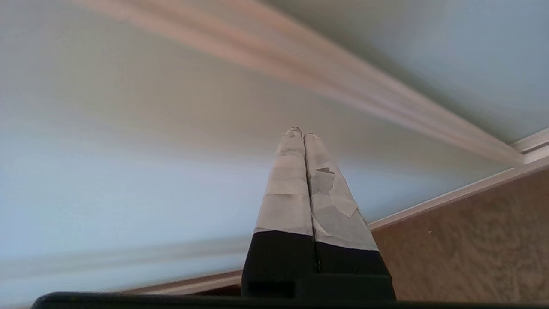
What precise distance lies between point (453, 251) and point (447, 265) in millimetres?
40

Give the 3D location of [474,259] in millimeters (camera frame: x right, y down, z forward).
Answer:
(466, 243, 640)

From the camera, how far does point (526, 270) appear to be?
57.2 cm

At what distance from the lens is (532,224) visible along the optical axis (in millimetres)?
575

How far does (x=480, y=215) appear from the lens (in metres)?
0.643

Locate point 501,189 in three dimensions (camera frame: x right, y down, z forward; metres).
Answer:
(0.514, 0.075, 0.620)

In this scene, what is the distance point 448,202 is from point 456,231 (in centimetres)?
7.4

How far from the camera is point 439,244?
2.291 ft

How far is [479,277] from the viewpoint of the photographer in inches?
24.73

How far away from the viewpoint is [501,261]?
0.604 metres

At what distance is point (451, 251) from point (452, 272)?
0.050 meters

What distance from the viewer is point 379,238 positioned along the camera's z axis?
2.687ft

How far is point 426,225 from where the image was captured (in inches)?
28.64

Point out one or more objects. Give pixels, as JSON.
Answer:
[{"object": "off-white frame strip", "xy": [386, 103]}]
